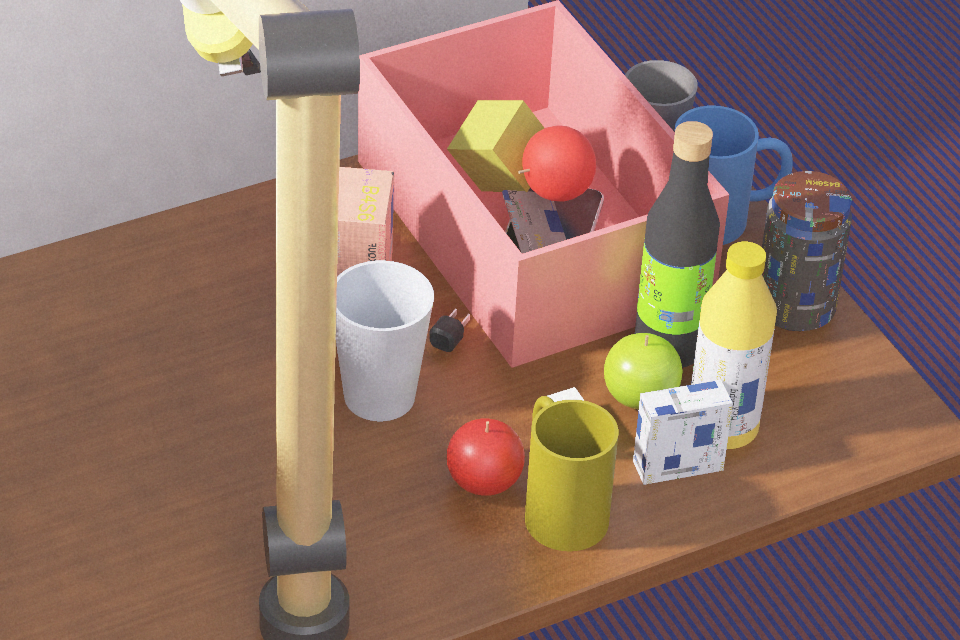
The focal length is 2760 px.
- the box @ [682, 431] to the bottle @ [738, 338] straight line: 0.1 m
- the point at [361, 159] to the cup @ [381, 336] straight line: 0.4 m
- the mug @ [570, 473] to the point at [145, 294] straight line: 0.5 m
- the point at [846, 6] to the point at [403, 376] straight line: 1.9 m
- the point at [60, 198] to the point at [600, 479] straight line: 0.8 m
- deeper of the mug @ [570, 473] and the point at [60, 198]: the point at [60, 198]
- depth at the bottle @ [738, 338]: 2.2 m
